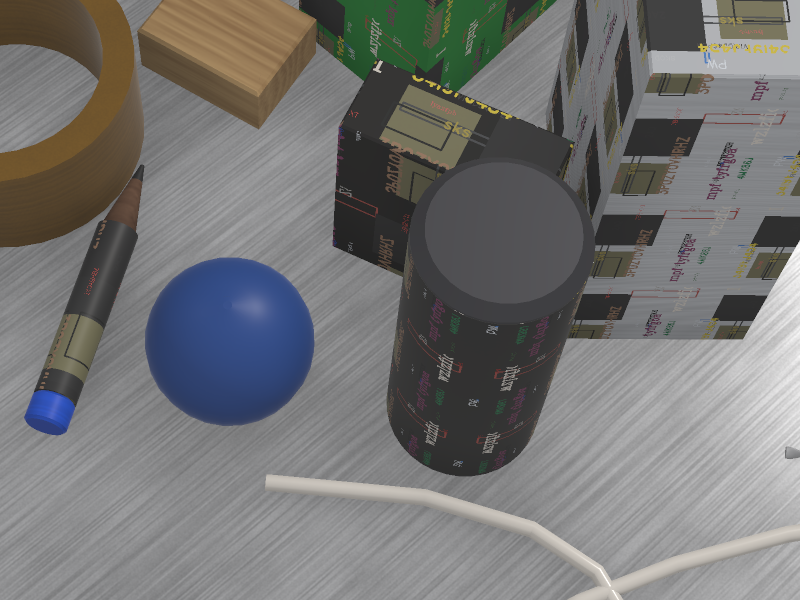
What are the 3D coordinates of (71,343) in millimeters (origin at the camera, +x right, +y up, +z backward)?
(-112, -15, -602)

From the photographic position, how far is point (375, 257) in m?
0.632

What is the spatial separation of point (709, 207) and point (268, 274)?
0.145 meters

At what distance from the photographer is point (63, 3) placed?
2.084 ft

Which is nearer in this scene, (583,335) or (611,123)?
(611,123)

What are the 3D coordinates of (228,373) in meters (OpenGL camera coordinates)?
(-0.055, -0.024, -0.565)

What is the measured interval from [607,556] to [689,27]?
199mm

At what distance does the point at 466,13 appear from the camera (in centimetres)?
62.2

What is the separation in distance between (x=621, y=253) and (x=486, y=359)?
81 millimetres

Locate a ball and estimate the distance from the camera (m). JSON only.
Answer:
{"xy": [229, 341], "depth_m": 0.563}

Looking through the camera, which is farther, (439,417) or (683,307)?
(683,307)

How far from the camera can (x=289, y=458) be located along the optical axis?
605 millimetres

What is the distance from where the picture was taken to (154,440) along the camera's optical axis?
0.605 meters

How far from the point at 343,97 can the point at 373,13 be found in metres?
0.049

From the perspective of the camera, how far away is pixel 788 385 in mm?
628

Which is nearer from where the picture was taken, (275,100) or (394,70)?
(394,70)

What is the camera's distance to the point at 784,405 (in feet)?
2.048

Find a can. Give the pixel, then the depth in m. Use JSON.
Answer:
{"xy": [485, 311], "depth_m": 0.487}

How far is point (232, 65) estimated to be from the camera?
2.106ft
